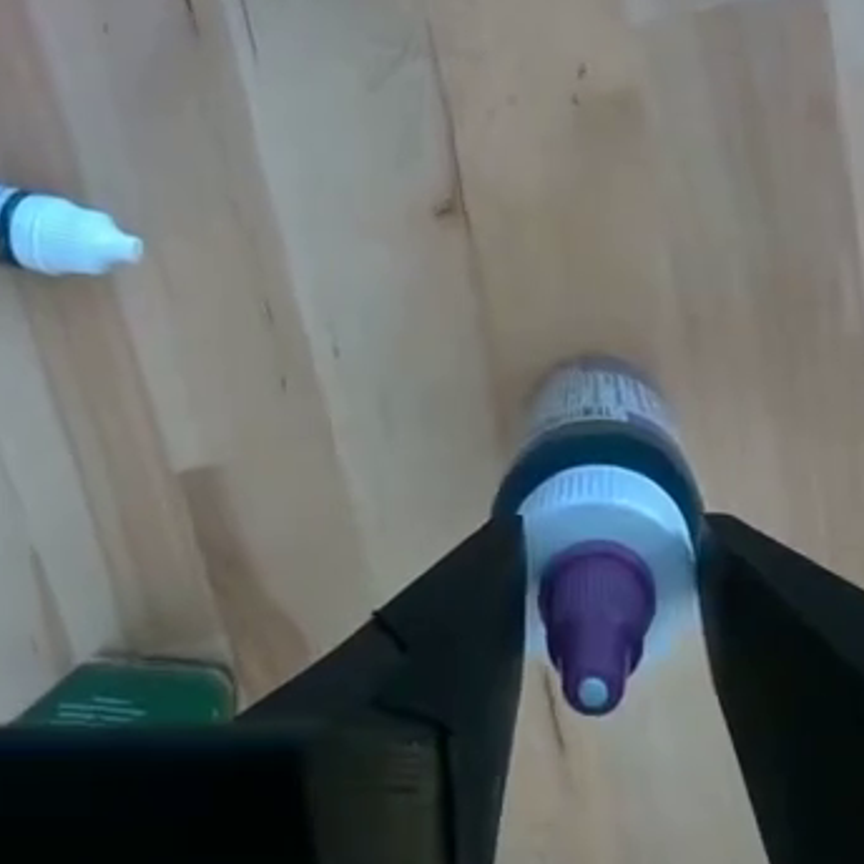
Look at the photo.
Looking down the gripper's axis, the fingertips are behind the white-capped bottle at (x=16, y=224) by 9 cm.
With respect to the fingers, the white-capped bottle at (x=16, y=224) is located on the left.
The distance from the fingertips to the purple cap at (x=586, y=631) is 2 cm.
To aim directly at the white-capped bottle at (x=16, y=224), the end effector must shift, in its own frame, up.
